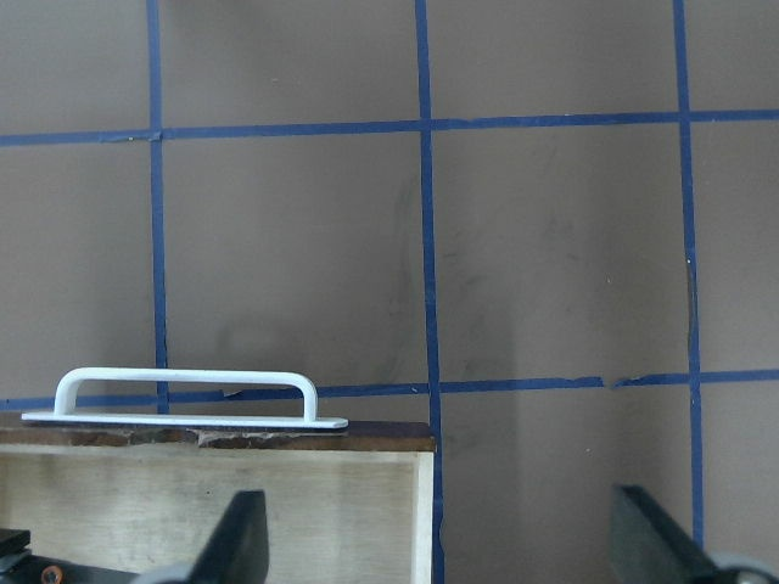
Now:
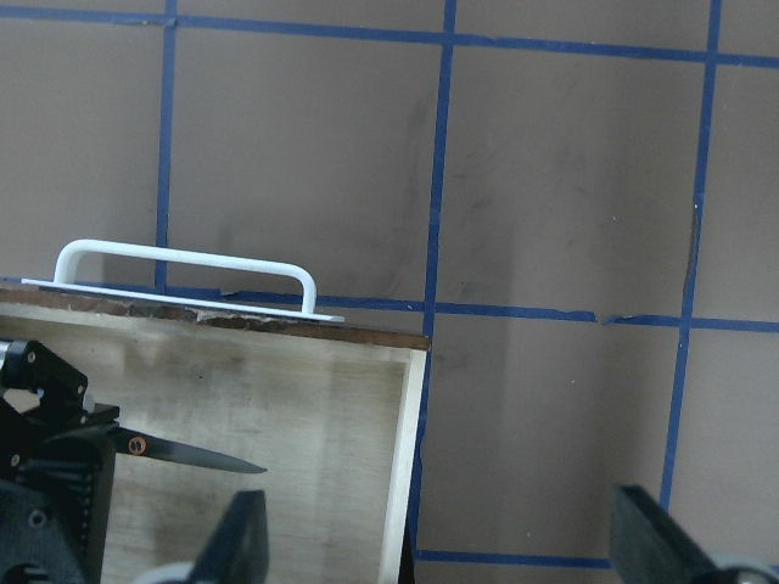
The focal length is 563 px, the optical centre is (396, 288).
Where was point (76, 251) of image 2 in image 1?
[74, 380]
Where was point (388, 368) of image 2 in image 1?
[397, 465]
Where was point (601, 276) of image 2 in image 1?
[604, 340]
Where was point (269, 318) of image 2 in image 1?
[271, 433]
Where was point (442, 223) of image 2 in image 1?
[438, 302]
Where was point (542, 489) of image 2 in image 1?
[570, 566]
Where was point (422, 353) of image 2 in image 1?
[429, 453]
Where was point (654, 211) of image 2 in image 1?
[647, 270]
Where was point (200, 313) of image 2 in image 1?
[201, 434]
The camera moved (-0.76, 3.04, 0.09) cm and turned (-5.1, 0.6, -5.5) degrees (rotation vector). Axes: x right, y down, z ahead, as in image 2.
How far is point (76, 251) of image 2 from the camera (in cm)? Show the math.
Match in image 1: (74, 380)
Lens distortion: small
With the camera's turn undone = (74, 380) rotated by (5.1, -0.6, 5.5) degrees = (64, 298)
Parallax in y = 298 - 251 = 47 px
Pixels from centre = 298 - 288 = 10 px
Depth = (focal length × move down - pixels from centre × move ahead) / parallax = (563 × 3.04 - 10 × 0.09) / 47 = (1711.52 - 0.9) / 47 = 1710.62 / 47 = 36.4 cm
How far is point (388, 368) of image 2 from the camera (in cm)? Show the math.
Match in image 1: (397, 465)
Lens distortion: small
With the camera's turn undone = (397, 465) rotated by (5.1, -0.6, 5.5) degrees = (377, 410)
Parallax in y = 410 - 368 = 42 px
Pixels from centre = 410 - 288 = 122 px
Depth = (focal length × move down - pixels from centre × move ahead) / parallax = (563 × 3.04 - 122 × 0.09) / 42 = (1711.52 - 10.98) / 42 = 1700.54 / 42 = 40.5 cm
